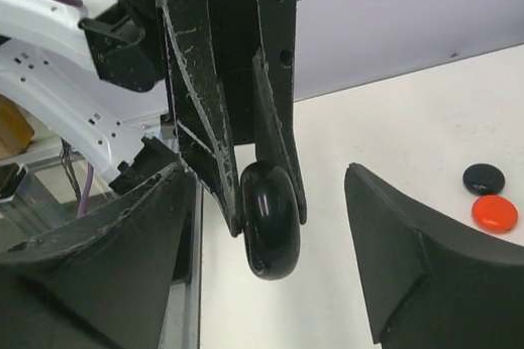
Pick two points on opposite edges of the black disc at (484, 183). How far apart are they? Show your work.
True size ≈ 4.3 cm
Edges: (484, 163), (484, 195)
Apparent size = 195 − 163 = 32 px
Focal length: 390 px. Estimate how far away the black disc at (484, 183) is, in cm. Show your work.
Depth = focal length × true size / apparent size = 390 × 4.3 / 32 = 52.4 cm
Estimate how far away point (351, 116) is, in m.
0.685
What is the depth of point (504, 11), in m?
0.777
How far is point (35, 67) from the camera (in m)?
0.444
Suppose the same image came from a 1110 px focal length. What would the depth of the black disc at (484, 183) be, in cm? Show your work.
Depth = focal length × true size / apparent size = 1110 × 4.3 / 32 = 149.2 cm
